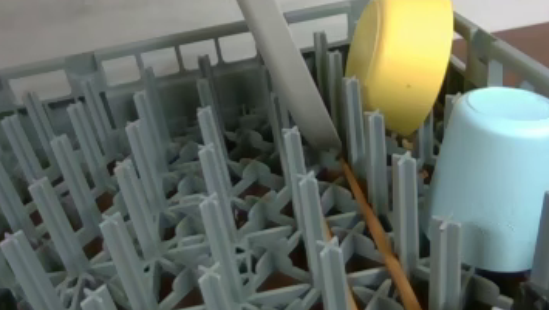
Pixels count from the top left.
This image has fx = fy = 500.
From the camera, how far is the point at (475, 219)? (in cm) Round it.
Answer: 28 cm
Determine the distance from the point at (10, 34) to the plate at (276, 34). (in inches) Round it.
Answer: 16 in
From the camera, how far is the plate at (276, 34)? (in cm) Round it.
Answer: 32 cm
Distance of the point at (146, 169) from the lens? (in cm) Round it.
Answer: 38 cm
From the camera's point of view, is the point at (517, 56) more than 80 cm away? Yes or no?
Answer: no
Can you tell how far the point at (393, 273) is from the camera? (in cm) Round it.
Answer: 30 cm
